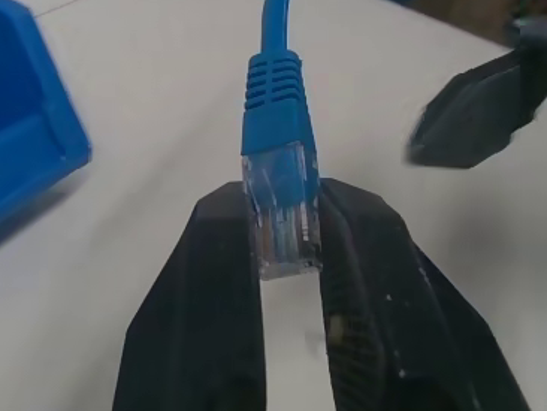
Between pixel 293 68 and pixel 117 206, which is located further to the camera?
pixel 117 206

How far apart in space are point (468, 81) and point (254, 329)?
12.6 cm

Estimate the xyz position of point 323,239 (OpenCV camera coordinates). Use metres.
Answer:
(0.007, 0.005, 0.086)

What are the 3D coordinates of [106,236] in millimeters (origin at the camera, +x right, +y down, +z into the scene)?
(-69, 13, 242)

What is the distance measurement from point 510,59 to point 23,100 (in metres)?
0.181

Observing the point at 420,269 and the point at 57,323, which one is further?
the point at 57,323

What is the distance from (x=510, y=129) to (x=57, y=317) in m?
0.164

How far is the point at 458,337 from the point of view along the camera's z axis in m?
0.066

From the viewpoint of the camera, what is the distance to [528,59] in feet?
0.594

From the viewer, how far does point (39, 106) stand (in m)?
0.226

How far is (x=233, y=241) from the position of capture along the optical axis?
7.4 centimetres

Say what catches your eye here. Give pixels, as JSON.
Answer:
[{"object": "cable", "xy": [281, 108]}]

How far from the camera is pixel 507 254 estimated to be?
323mm

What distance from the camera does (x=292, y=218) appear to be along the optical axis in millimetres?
92

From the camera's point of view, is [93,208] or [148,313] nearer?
[148,313]

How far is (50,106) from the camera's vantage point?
223 mm

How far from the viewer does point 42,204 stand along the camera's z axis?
0.793 feet
